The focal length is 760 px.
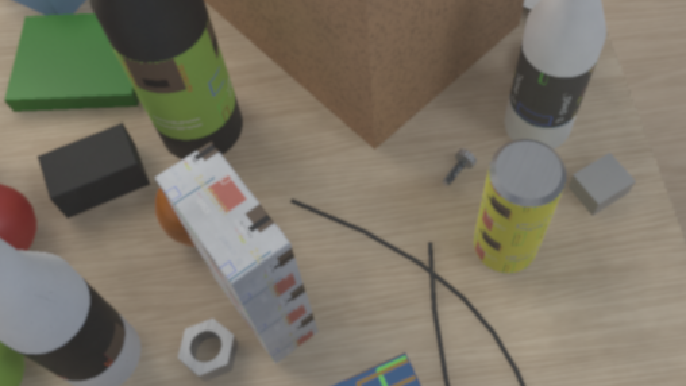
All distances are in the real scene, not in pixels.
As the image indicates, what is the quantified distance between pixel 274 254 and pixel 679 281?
35.5cm

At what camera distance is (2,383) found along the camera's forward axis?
566 mm

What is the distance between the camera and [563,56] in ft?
1.80

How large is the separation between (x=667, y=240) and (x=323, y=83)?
32.2 cm

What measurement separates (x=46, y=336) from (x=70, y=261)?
181mm

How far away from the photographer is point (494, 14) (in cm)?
67.5

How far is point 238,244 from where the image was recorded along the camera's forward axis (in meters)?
0.45

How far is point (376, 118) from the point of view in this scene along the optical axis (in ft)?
2.10

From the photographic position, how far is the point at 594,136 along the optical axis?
0.68m

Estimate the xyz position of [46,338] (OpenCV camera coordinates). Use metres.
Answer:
(-0.182, 0.089, 0.484)

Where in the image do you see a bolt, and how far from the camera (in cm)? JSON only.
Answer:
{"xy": [462, 162], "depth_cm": 65.7}

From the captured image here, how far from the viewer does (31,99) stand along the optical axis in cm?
70.7

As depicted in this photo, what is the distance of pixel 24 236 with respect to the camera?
626 millimetres

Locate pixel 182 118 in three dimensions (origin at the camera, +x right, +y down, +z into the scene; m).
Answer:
(-0.130, -0.061, 0.624)
